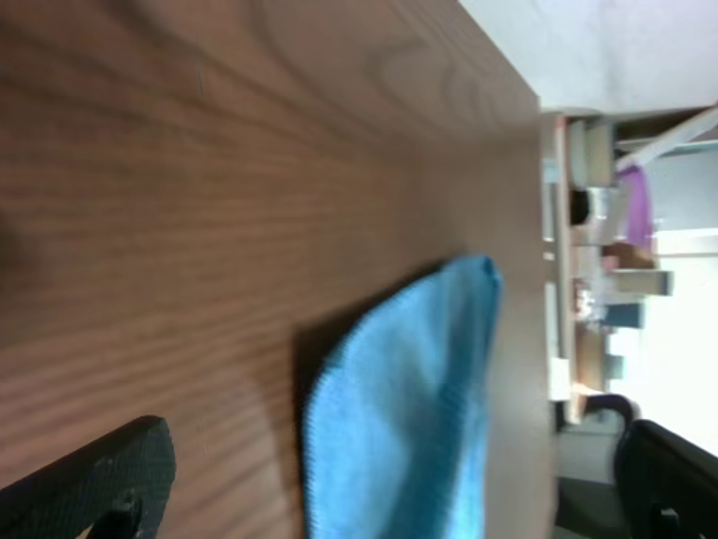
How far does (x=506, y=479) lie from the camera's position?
1.897ft

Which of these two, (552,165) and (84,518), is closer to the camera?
(84,518)

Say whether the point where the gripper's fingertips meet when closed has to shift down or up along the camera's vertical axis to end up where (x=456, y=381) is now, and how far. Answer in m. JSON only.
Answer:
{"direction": "down", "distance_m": 0.051}

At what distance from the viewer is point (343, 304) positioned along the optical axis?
0.259 m

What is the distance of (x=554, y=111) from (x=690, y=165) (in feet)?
6.914

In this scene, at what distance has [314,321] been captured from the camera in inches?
9.31

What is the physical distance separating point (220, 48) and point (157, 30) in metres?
0.028

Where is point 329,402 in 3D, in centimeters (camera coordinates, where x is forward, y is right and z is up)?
(23.6, -1.4, -6.4)

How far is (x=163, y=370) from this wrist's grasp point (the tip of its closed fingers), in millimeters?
95

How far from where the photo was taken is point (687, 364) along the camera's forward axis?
2.928 meters

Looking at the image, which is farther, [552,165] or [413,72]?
[552,165]

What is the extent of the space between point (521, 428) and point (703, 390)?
9.758ft

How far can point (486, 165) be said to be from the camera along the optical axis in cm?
53.2

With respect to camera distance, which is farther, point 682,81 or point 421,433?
point 682,81

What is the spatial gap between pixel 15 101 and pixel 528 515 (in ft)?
2.600

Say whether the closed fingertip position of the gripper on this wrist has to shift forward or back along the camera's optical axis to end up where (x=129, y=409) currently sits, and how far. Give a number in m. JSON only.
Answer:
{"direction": "forward", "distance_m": 0.056}

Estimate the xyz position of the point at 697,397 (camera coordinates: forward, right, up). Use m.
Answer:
(2.883, 2.122, -0.801)

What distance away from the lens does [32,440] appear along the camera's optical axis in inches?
4.99

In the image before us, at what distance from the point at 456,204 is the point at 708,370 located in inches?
129.61

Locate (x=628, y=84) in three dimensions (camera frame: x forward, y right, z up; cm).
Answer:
(94.3, 54.6, 37.4)

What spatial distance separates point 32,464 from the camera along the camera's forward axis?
127 mm

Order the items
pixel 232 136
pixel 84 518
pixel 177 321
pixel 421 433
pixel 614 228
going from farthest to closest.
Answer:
pixel 614 228 > pixel 421 433 > pixel 232 136 > pixel 177 321 > pixel 84 518

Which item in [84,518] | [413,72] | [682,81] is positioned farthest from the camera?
[682,81]

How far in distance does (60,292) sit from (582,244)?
1.323 meters

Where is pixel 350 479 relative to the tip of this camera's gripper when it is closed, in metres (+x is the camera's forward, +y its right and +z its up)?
(0.157, -0.009, -0.075)

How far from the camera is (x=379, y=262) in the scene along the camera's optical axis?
0.297m

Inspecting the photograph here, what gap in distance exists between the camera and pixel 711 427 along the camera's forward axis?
2.835 meters
